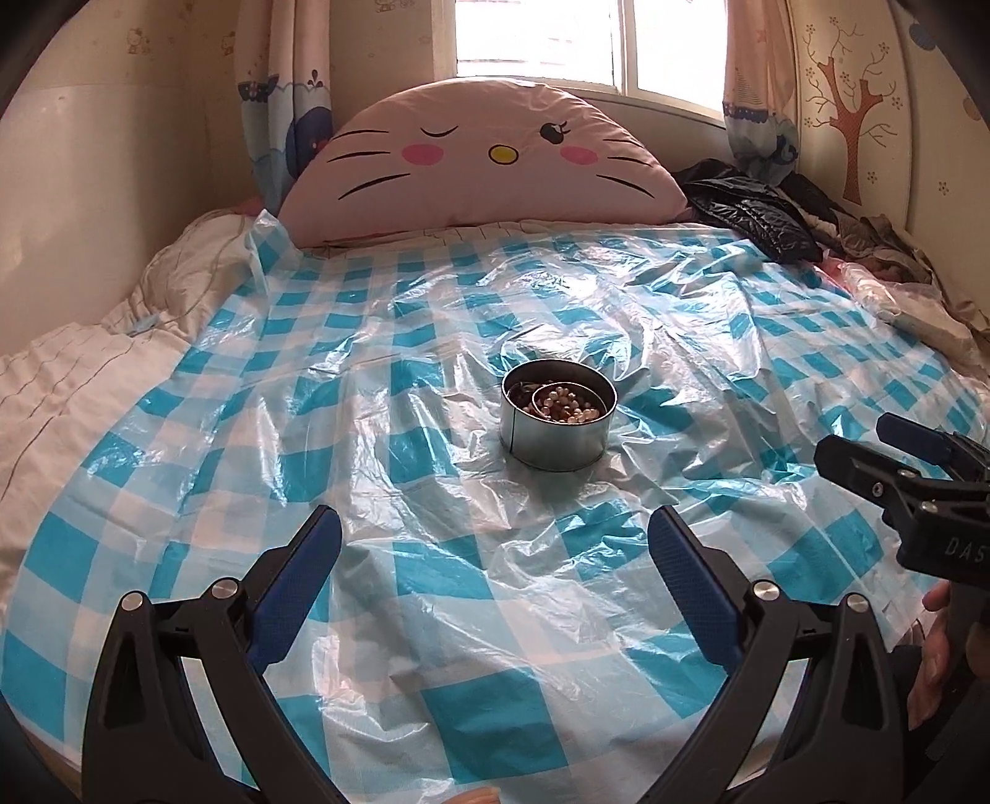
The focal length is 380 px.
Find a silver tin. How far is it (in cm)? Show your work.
Pixel: (544, 444)
Edges: (501, 412), (611, 418)
Apparent size = sqrt((611 - 501)^2 + (418 - 412)^2) = 110 px
Physical size: about 8.8 cm
Depth = focal length * physical size / apparent size = 380 * 8.8 / 110 = 30.4 cm
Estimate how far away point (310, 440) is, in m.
0.32
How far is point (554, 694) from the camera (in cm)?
13.5
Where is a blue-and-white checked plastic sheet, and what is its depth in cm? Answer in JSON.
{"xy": [496, 629], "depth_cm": 17.7}
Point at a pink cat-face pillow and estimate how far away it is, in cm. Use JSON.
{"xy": [462, 152], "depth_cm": 77.6}
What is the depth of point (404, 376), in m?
0.39
